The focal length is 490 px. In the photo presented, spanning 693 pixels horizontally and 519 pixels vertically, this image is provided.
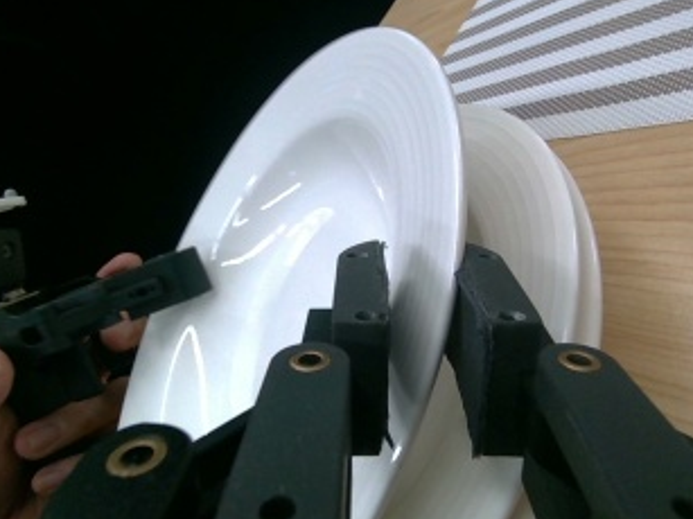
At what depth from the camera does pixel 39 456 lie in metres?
0.23

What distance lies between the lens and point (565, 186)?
0.12 metres

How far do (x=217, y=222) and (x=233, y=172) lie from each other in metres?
0.03

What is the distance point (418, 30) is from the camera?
1.336 feet

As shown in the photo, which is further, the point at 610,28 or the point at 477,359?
the point at 610,28

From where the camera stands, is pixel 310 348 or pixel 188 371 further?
pixel 188 371

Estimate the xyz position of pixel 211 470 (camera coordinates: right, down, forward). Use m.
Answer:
(-0.017, 0.027, 0.065)

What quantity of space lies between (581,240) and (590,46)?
0.15 meters

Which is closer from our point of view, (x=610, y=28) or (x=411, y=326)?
(x=411, y=326)

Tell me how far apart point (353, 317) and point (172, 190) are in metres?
1.15

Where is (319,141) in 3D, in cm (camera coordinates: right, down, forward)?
(-1.1, -5.0, 20.8)

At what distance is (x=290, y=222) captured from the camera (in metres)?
0.22

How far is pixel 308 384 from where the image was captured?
67mm

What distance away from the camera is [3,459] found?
0.746 feet

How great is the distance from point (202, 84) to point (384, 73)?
1033 millimetres

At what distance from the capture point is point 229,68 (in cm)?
109.4

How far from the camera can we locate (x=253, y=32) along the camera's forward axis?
1080mm

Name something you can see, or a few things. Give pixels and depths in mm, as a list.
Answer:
- top plate [330,168]: 207 mm
